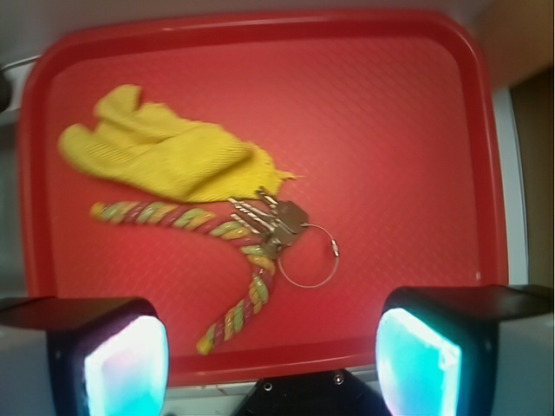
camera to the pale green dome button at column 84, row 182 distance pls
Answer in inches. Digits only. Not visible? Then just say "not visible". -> not visible
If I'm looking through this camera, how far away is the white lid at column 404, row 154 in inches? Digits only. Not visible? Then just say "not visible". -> not visible
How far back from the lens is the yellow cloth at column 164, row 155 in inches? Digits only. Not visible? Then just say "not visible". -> 8.3
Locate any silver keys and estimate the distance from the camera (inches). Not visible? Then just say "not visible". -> column 276, row 221, 9.2 inches
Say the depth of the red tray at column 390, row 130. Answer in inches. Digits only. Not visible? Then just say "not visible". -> 9.7
